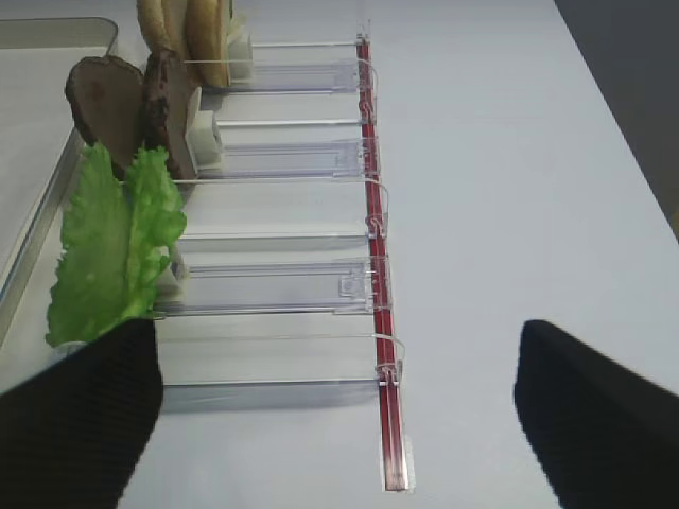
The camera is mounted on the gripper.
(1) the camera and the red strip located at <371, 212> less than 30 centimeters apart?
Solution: No.
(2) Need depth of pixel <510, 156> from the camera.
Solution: 40.3 centimeters.
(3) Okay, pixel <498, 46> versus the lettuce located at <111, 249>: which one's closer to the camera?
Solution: The lettuce located at <111, 249>.
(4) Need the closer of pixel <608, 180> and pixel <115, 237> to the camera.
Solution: Pixel <115, 237>.
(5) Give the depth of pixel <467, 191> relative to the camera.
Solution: 38.1 centimeters.
